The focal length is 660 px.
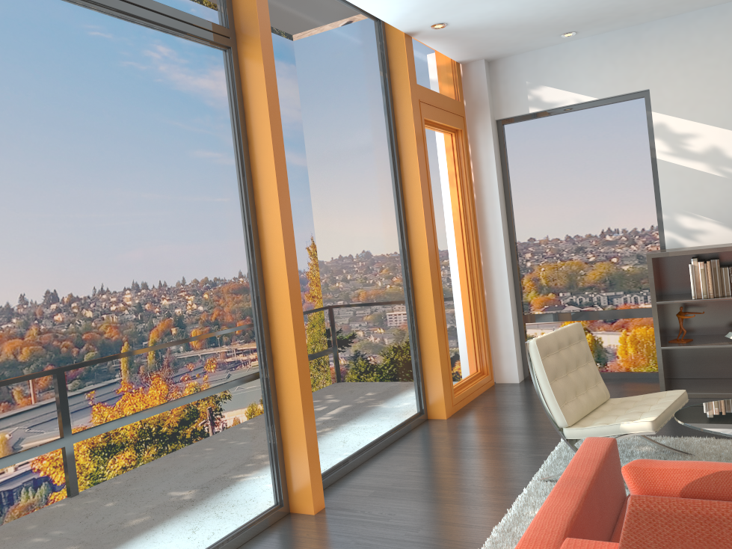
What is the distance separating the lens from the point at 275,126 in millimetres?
3677

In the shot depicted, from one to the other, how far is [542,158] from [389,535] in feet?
13.8

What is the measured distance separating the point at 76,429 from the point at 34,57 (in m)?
1.49

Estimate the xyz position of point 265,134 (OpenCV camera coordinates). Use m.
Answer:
(-0.56, -0.77, 3.65)

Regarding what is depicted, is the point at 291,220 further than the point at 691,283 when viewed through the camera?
No

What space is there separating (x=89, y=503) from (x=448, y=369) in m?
3.38

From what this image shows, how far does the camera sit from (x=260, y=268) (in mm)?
3721

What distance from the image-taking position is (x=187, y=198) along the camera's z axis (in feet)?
10.9

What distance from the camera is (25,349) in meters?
2.50

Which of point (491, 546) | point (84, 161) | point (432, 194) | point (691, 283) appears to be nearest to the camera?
point (84, 161)

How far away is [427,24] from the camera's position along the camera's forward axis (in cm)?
517

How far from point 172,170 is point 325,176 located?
1409 mm

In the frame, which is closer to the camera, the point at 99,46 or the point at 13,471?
the point at 13,471

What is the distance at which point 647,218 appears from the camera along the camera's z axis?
19.5 feet

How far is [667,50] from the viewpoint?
5694 mm

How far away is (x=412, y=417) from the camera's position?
5.29m

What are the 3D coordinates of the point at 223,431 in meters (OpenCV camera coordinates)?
(-0.73, 0.80, 3.40)

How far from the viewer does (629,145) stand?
5.98 meters

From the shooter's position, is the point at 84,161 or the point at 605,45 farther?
the point at 605,45

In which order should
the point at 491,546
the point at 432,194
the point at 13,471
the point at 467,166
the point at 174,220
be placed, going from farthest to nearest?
the point at 467,166, the point at 432,194, the point at 174,220, the point at 491,546, the point at 13,471

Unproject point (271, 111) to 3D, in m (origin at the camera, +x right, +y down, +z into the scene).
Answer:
(-0.52, -0.90, 3.66)

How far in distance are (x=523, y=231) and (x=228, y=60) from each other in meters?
3.74

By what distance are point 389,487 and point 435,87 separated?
368cm
